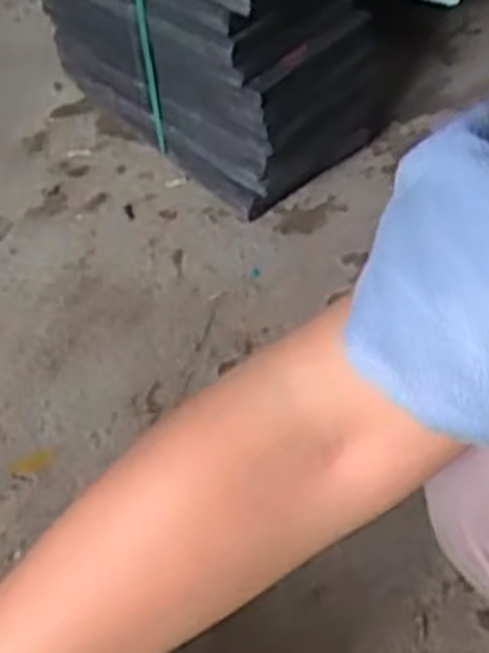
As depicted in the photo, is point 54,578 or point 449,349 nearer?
point 449,349

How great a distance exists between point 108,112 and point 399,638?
0.595m

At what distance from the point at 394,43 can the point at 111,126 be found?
0.954ft

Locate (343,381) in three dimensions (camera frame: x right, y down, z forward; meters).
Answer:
(0.029, 0.016, 0.302)

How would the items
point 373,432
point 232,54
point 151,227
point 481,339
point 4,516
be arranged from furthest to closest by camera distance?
point 151,227, point 232,54, point 4,516, point 373,432, point 481,339

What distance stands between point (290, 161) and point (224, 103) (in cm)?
8.3

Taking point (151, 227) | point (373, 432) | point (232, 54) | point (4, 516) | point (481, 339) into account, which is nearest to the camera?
point (481, 339)

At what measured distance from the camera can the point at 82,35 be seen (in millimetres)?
970

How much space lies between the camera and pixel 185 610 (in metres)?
0.325

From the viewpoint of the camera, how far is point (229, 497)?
30.8cm

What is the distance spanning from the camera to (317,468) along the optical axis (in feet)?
1.006

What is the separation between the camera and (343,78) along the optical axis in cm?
93.3

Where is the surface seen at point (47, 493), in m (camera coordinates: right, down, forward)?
(-0.142, 0.120, 0.746)

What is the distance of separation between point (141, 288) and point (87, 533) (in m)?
0.583

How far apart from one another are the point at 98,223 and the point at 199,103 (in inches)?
5.67

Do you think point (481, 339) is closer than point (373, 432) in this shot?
Yes

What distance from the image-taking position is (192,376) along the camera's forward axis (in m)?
0.827

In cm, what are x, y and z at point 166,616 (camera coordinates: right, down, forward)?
(-2.4, 9.0, 32.2)

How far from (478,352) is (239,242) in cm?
68.3

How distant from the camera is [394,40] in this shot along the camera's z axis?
1015mm

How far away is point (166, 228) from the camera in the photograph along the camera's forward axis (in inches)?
37.58

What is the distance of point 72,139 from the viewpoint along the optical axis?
1.033 metres

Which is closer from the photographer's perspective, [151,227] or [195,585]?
[195,585]
